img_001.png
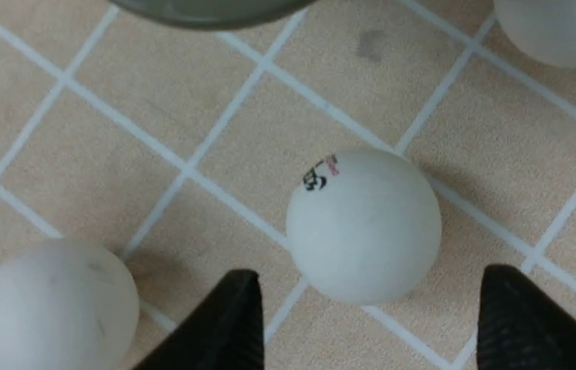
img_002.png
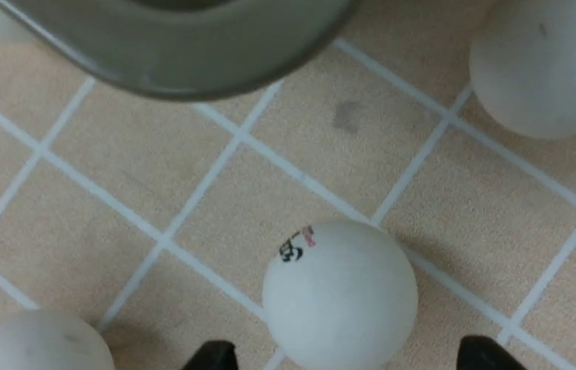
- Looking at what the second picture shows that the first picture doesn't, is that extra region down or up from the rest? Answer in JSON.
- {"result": "up"}
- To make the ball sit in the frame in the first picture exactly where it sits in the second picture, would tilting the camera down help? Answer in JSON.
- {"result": "no"}
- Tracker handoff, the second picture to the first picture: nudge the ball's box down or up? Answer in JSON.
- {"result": "up"}
